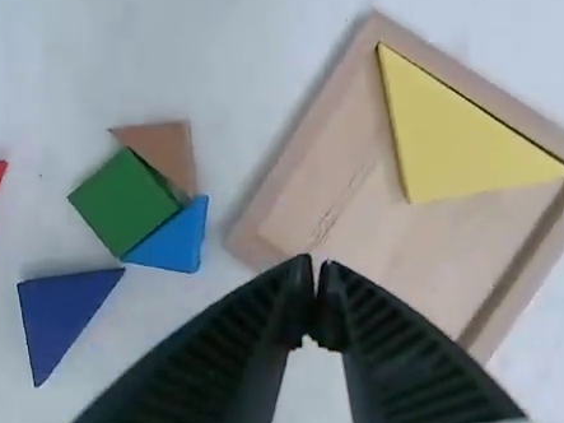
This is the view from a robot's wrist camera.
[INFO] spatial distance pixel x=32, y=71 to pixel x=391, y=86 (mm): 153
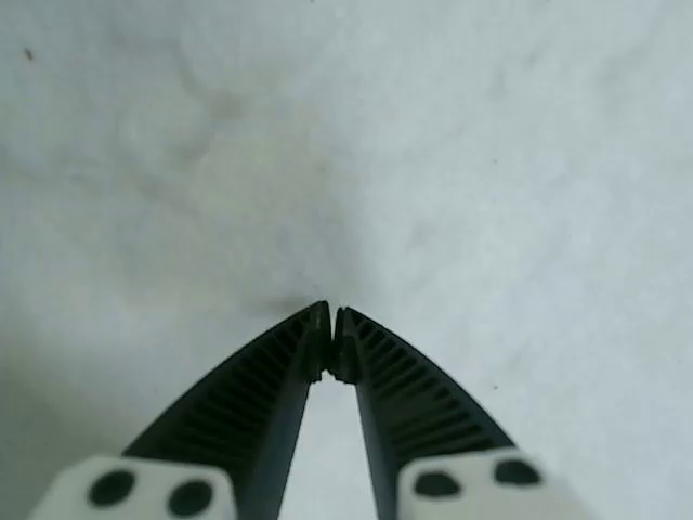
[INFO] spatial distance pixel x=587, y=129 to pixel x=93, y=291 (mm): 122
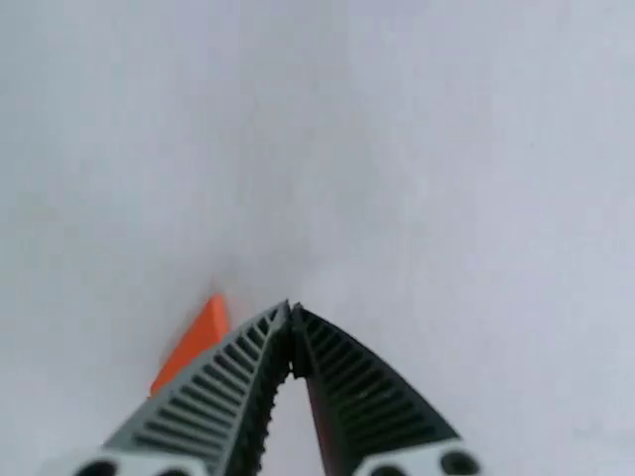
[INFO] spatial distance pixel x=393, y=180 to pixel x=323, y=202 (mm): 23
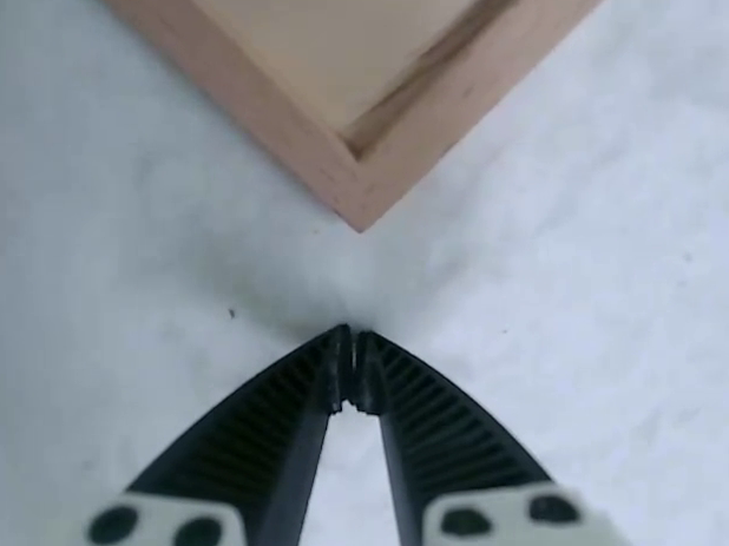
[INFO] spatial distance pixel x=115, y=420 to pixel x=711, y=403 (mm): 139
